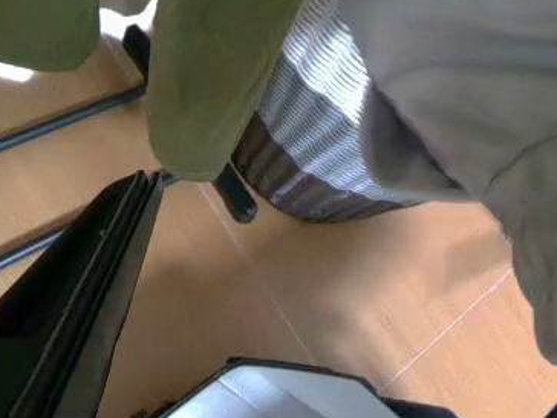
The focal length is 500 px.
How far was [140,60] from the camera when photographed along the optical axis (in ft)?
2.902

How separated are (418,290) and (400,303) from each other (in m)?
0.051

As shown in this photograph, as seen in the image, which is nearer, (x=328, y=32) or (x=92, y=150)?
(x=328, y=32)

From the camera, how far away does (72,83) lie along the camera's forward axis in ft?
2.839

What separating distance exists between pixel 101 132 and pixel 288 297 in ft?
1.388

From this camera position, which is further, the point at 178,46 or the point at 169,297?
the point at 169,297

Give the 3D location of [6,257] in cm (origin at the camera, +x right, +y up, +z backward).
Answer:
(-40.2, -7.3, -75.6)

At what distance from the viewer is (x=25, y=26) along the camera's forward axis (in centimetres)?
38.0

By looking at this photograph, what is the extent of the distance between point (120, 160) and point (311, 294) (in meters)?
0.398

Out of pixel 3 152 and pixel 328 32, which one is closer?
pixel 328 32

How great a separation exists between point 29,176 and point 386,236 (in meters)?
0.622

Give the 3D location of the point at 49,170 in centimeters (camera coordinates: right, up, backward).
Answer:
(-36.8, 6.3, -81.9)

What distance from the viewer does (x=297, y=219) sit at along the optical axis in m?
0.889

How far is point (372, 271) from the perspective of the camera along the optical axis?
0.902 meters

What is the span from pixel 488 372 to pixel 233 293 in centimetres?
51.1

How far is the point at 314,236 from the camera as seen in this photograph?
35.00 inches

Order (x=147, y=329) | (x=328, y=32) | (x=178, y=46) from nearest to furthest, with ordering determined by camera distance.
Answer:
(x=178, y=46) → (x=328, y=32) → (x=147, y=329)

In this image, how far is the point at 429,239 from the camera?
965 millimetres

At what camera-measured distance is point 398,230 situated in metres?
0.947

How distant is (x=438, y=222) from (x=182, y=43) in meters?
0.742

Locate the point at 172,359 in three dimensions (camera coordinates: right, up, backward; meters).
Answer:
(-0.158, -0.225, -0.754)

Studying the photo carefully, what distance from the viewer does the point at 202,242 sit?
0.829 m

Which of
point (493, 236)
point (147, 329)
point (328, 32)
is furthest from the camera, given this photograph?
point (493, 236)
